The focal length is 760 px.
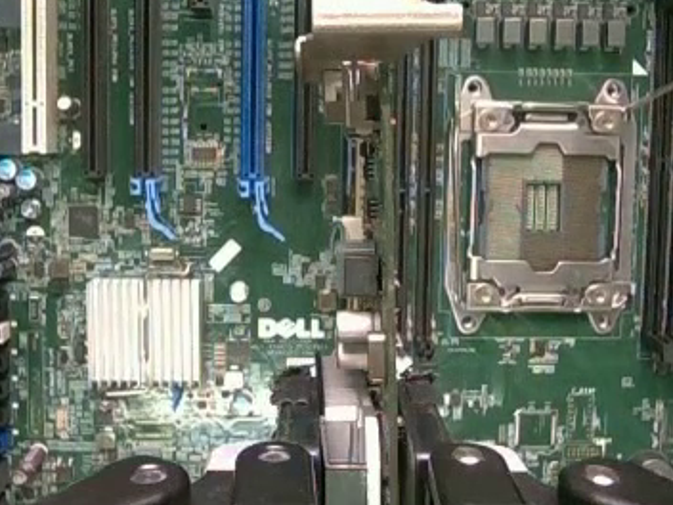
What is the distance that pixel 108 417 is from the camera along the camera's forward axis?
30.5 cm

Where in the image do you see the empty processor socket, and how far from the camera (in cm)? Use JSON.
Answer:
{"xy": [542, 201], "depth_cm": 30.0}

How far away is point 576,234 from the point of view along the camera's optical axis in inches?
11.91

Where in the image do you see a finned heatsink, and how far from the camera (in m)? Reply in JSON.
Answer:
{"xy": [148, 328], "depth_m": 0.295}

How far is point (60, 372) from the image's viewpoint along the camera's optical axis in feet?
0.986

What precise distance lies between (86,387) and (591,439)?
0.676 ft

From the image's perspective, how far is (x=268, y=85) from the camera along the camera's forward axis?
0.287 m

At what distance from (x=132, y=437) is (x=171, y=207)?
94 millimetres

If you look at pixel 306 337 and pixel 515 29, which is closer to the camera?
pixel 515 29

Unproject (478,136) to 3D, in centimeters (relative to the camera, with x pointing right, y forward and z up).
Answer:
(5.5, 29.1, 4.5)

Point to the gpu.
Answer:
(358, 247)

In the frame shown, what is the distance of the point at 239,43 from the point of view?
28.4 centimetres

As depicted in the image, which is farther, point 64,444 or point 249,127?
point 64,444

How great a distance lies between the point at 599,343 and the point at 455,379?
0.060 metres

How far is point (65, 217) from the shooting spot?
290 millimetres

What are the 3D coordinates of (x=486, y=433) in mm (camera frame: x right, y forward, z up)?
(61, 317, -73)

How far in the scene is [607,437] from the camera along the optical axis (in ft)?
1.051

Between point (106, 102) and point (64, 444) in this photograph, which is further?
point (64, 444)

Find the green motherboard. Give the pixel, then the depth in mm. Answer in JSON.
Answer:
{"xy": [180, 230], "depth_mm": 295}

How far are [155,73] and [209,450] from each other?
15.1cm

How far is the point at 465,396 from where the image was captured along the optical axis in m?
0.313
